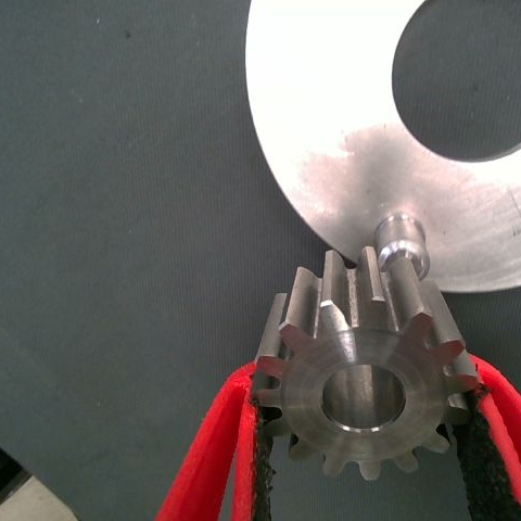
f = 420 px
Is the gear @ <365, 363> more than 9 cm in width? no
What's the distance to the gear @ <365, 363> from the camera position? 7.4 cm
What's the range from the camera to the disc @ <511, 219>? 13.2 cm
